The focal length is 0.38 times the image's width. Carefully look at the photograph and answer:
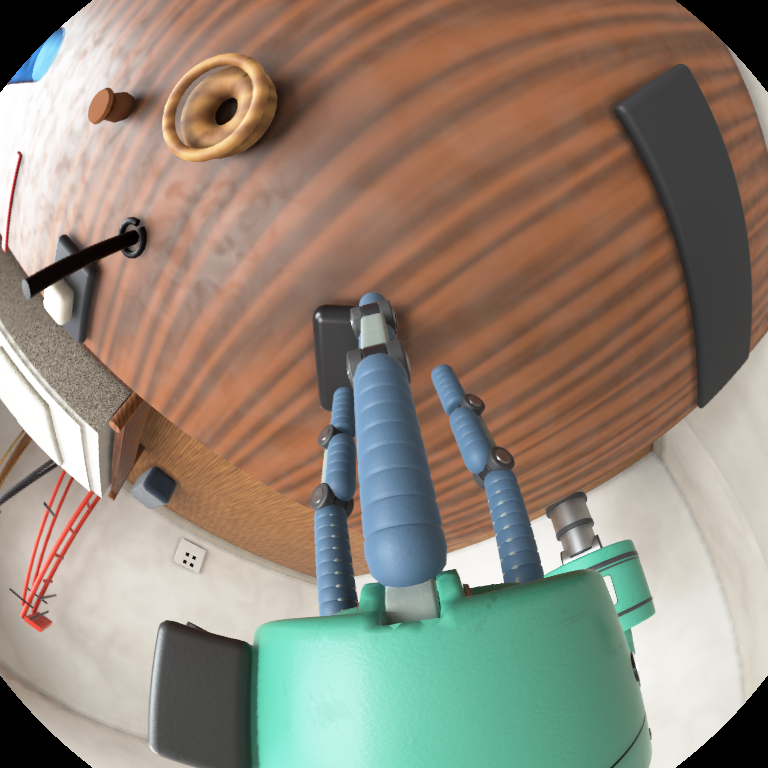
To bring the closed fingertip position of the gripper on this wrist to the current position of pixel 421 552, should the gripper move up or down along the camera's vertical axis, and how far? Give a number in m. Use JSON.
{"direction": "down", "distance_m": 0.036}

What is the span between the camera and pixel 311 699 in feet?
0.080

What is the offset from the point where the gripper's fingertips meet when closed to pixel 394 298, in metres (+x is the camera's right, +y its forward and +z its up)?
(0.005, 0.054, 0.062)

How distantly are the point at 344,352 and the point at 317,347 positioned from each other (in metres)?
0.023

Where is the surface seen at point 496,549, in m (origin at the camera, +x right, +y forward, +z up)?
(0.972, 2.100, -1.430)

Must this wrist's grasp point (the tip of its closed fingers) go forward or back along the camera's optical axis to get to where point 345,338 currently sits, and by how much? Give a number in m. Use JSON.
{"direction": "forward", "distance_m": 0.051}

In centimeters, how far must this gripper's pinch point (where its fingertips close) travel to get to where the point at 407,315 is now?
8.1

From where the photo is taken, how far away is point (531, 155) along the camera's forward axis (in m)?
0.150

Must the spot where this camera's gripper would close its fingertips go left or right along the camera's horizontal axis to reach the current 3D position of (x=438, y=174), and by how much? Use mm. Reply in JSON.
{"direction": "right", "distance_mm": 36}

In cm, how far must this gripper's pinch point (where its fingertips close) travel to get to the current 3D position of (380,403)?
10.8

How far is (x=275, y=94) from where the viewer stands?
118 millimetres

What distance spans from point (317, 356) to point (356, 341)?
38 millimetres

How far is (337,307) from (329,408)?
0.099 m

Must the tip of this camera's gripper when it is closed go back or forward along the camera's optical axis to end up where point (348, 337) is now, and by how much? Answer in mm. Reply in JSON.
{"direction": "forward", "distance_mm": 51}

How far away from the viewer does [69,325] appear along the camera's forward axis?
214 millimetres

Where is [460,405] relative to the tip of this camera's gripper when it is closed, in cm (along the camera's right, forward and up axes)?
(4.0, -1.5, -2.0)

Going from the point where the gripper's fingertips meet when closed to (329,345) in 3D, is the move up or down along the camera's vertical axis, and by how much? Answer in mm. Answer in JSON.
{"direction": "up", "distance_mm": 23}

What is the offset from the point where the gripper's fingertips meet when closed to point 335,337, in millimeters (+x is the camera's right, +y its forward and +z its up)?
(-42, 51, 29)

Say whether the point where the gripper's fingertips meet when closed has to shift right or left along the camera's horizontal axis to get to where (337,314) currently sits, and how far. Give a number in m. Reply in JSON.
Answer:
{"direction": "left", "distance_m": 0.039}

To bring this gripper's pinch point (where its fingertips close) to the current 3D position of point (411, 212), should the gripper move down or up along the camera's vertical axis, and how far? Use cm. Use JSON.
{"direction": "up", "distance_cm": 11.8}
